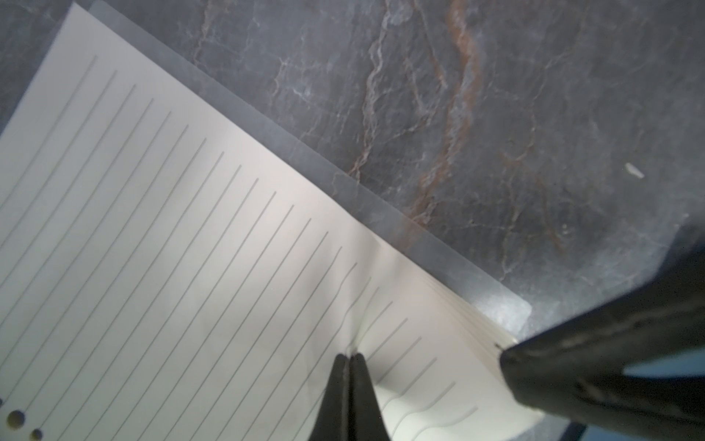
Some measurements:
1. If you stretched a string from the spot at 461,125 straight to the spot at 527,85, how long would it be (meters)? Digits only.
0.031
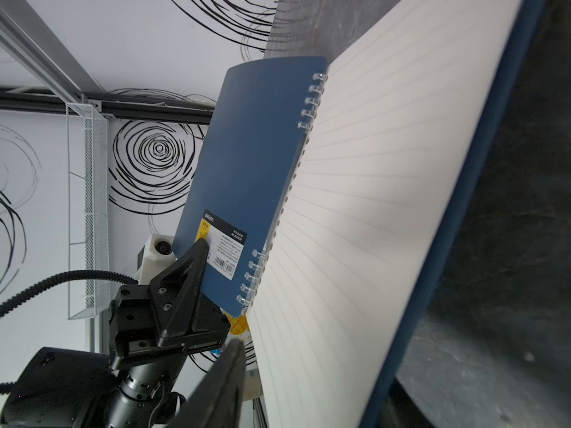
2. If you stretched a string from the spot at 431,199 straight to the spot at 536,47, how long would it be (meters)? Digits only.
0.051
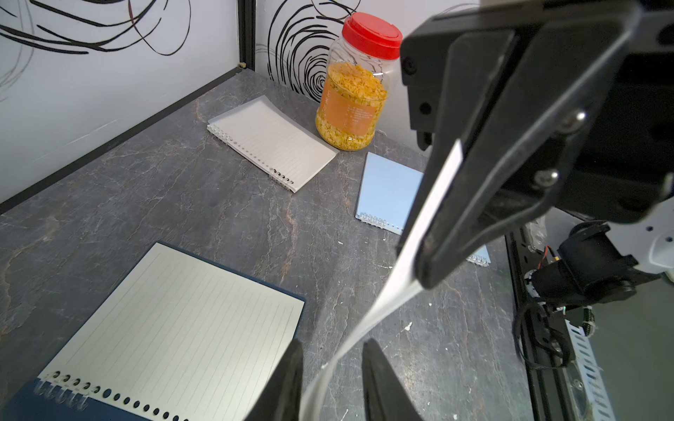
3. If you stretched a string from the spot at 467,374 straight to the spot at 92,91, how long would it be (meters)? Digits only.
0.661
